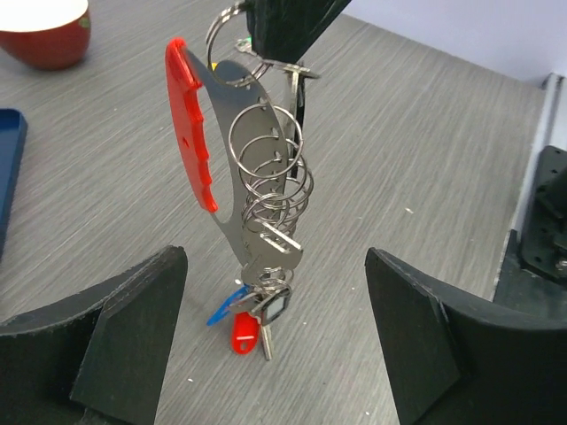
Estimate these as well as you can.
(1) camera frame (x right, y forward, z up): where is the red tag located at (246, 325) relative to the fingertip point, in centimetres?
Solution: -2.3, 9.2, -5.9
